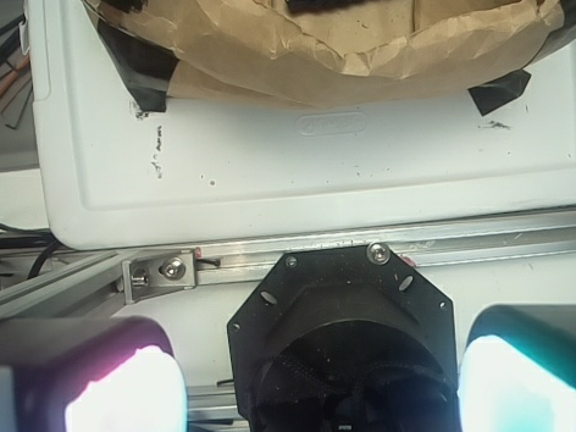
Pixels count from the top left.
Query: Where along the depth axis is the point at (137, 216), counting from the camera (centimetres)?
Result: Approximately 28.7 centimetres.
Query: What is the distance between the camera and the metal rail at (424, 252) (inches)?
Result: Approximately 11.1 inches.
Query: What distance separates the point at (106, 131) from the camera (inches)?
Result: Approximately 11.3 inches.
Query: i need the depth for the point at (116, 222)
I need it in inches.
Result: Approximately 11.3 inches.
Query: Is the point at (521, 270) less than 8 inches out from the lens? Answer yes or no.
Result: No.
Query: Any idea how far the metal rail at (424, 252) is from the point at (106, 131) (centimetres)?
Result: Approximately 24.2 centimetres.
